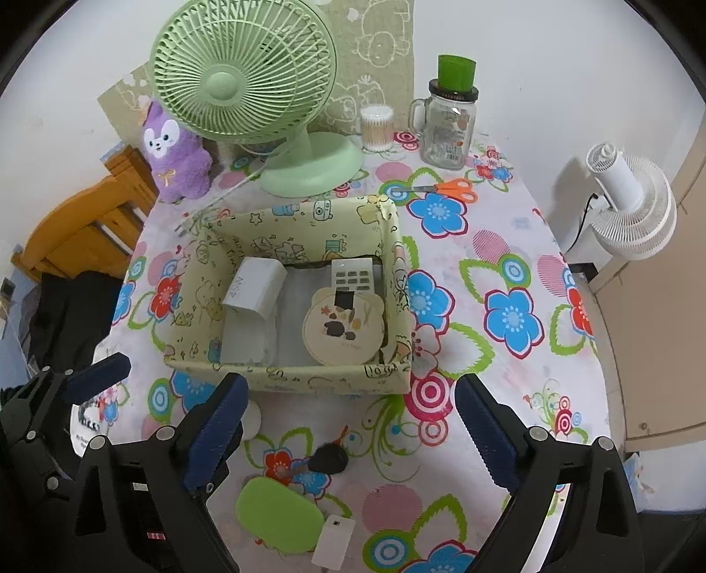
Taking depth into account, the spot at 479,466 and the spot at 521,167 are 25.7 inches apart.
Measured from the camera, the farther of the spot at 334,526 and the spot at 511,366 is the spot at 511,366.
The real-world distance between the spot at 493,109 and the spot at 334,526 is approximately 27.1 inches.
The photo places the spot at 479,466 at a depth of 8.1 inches.
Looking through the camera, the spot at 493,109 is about 15.3 inches away.
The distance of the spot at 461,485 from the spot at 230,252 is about 13.5 inches.
